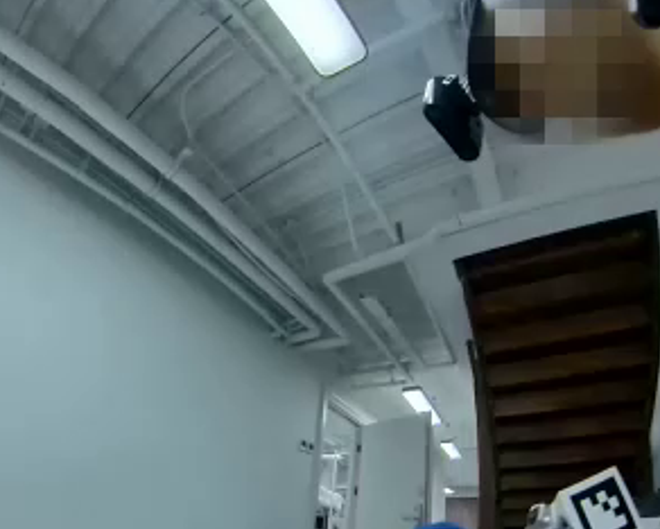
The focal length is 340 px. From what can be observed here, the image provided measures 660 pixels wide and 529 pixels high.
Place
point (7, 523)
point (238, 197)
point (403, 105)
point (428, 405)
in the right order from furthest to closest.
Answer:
point (428, 405) > point (238, 197) > point (403, 105) > point (7, 523)

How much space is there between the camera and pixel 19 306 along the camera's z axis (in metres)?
0.969

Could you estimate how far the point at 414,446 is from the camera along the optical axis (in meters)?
2.544

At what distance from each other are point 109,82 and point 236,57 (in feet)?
1.915

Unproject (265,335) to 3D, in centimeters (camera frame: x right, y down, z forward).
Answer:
(-41.8, 46.2, 220.5)

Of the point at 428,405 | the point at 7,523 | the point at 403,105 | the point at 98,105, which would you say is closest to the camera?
the point at 7,523

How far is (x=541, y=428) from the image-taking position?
81.82 inches

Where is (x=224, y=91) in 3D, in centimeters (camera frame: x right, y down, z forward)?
(-42.0, -78.3, 147.6)

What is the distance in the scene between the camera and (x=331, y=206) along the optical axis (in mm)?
1978

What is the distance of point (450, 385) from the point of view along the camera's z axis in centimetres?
317.7

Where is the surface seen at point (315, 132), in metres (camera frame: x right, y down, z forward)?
(-0.053, -0.618, 1.653)

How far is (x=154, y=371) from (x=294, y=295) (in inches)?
36.44

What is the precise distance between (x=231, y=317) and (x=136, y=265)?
66.9 cm

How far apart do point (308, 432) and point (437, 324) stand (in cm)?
117.2

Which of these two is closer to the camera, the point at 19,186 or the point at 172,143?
the point at 19,186

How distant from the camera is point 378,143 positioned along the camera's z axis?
5.558 feet

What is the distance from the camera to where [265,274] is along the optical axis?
1.896 m

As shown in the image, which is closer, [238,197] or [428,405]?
[238,197]

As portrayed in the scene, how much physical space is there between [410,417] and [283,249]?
1784 millimetres

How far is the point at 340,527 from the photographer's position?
95.92 inches

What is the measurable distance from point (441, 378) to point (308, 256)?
1.806m

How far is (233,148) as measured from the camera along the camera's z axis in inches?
66.74

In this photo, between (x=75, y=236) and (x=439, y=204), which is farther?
(x=439, y=204)
